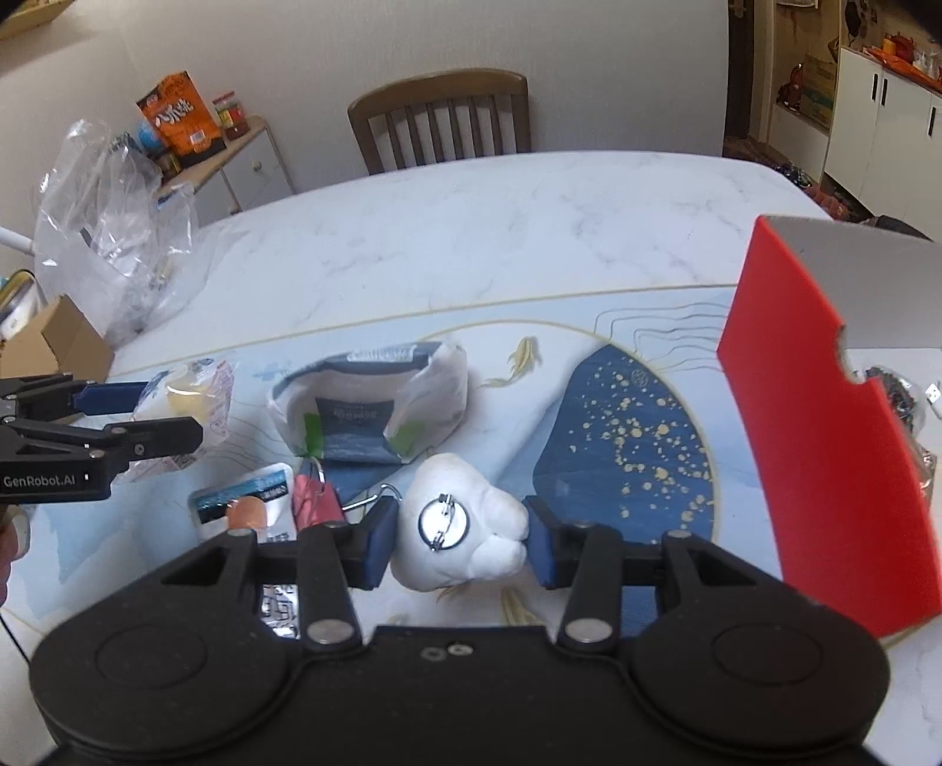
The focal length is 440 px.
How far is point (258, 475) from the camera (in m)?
0.24
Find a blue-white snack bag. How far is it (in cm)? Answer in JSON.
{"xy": [371, 406], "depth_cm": 23.3}
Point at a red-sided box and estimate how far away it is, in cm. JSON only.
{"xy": [824, 425], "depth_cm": 14.2}
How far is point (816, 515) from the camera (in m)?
0.14
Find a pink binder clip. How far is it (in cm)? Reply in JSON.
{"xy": [315, 501], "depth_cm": 21.9}
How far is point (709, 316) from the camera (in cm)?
28.5
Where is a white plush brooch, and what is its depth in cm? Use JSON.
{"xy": [458, 530], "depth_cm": 13.4}
